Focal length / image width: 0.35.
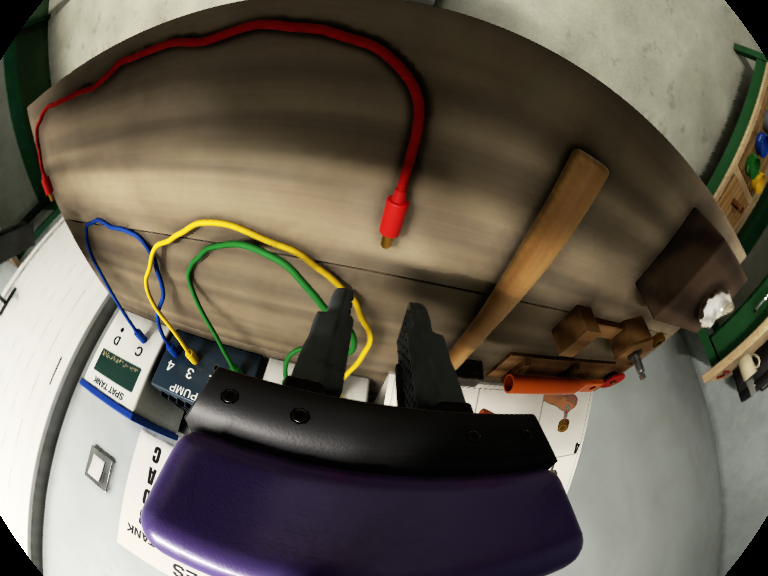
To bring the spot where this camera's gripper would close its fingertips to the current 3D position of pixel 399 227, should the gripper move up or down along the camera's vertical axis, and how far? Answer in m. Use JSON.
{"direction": "up", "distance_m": 0.057}

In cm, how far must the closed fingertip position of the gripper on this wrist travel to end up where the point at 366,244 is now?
7.4

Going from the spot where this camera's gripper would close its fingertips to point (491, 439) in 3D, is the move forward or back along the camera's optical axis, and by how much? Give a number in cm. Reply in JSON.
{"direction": "back", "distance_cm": 9.4}

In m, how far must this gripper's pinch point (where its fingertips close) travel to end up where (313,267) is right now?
0.093

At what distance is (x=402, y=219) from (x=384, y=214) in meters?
0.012

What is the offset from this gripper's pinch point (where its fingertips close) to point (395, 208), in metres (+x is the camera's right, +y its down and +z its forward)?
(0.012, -0.066, 0.010)

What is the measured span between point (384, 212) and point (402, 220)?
0.013m

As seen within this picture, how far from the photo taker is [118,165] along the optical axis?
147 mm

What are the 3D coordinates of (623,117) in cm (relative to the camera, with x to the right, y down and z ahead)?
(15.4, -11.0, 9.8)

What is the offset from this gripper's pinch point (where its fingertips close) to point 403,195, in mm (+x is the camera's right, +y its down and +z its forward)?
(16, -74, 7)

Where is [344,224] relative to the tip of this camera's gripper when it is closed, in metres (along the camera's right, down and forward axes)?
(-0.025, -0.063, 0.041)

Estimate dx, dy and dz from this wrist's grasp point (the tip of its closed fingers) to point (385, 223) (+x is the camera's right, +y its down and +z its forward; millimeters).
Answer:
(5, -59, 21)

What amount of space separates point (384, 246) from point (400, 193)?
1.75 inches

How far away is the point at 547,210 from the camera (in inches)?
5.80

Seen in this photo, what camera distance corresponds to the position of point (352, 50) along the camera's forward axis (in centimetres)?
10.3

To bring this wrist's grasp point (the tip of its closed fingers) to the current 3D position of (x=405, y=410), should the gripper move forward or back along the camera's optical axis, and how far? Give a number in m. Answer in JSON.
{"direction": "back", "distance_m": 0.089}

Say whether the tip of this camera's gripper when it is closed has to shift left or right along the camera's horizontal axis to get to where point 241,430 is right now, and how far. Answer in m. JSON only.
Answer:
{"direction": "left", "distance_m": 0.026}

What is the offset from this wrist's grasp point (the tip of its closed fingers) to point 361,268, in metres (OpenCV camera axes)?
(-0.015, -0.033, 0.073)

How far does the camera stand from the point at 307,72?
0.113 metres

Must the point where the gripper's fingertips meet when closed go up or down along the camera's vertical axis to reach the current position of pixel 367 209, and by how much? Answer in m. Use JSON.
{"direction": "up", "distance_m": 0.071}
